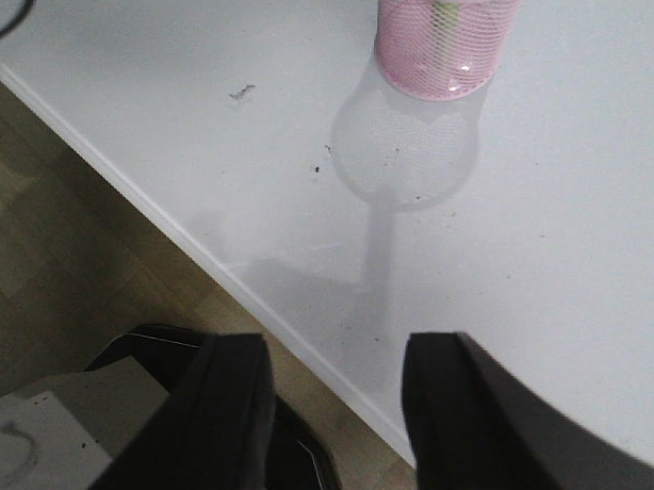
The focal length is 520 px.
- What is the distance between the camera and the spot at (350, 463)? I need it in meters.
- 0.948 meters.
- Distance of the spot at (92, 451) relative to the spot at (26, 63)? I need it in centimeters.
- 50.6 centimeters.
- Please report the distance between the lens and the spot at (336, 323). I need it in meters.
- 0.298 meters.
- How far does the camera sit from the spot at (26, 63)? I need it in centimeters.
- 37.1 centimeters.
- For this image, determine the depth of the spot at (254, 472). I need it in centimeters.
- 8.6 centimeters.
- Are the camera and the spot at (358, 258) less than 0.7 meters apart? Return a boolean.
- True
